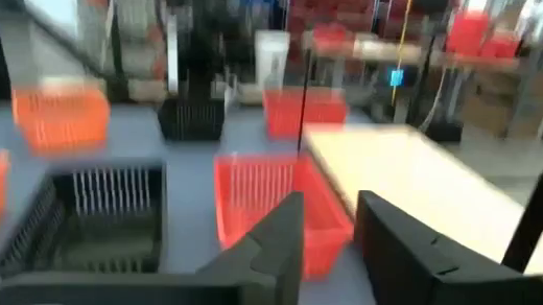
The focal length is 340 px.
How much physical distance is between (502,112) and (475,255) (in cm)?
366.5

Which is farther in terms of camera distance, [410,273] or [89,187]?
[89,187]

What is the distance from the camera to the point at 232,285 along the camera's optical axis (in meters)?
0.04

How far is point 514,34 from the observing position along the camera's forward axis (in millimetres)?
2526

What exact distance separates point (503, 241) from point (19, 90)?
687mm

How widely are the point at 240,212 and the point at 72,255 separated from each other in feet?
0.55

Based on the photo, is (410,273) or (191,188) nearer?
(410,273)

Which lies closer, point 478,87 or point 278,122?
point 278,122

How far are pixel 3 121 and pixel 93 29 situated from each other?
2.29 m

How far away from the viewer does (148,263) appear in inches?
10.63

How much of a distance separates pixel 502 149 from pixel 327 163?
2.95 m

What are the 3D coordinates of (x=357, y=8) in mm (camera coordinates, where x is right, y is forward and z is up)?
(945, 3583, 1570)

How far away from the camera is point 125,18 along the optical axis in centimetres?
253.0

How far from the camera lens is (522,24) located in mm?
2690

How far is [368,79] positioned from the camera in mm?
3785

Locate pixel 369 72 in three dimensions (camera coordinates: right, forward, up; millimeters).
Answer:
(1119, 3757, 912)

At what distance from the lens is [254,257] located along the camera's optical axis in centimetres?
6.4

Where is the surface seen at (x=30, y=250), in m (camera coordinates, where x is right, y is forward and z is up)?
(-0.193, 0.287, -0.079)

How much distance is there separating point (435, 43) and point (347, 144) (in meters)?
2.71

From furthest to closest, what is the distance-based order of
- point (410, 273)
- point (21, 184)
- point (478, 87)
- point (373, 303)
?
point (478, 87) → point (21, 184) → point (373, 303) → point (410, 273)

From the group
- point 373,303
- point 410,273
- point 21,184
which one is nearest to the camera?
point 410,273

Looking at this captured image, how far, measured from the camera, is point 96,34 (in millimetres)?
2541

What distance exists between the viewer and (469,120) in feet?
10.95
